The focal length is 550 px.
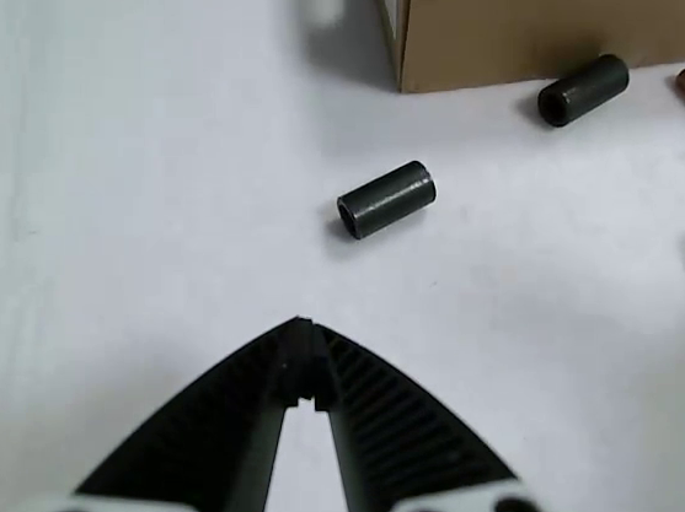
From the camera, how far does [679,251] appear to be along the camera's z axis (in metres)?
0.207

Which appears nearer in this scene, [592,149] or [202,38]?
[592,149]

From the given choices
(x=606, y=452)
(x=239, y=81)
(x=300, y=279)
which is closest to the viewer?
(x=606, y=452)

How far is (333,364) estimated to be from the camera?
11.7 cm

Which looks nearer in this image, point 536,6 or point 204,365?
point 204,365

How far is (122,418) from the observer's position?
182 millimetres

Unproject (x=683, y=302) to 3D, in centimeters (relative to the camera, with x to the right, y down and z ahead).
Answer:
(12.0, 1.6, 19.7)

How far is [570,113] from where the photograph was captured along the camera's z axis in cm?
22.5

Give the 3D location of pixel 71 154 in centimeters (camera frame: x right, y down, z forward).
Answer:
(-11.4, -4.3, 23.6)

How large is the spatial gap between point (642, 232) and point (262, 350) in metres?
0.161

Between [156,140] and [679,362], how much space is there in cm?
21.6

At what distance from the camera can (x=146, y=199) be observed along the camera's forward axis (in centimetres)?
22.4

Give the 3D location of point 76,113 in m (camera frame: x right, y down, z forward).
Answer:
(-0.118, -0.063, 0.246)

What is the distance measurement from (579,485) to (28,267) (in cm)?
20.5

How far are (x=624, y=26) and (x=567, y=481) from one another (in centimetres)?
17.7

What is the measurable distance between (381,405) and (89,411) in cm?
12.4

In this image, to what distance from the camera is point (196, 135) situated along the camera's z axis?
0.239 metres

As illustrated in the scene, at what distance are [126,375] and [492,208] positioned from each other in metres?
0.148

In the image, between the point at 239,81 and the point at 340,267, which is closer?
the point at 340,267

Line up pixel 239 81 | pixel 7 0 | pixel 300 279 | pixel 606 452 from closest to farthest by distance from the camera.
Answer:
pixel 606 452, pixel 300 279, pixel 239 81, pixel 7 0

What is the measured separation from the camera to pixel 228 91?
250mm

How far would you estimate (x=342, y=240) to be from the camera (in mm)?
212

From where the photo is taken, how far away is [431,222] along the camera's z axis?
21.5 centimetres
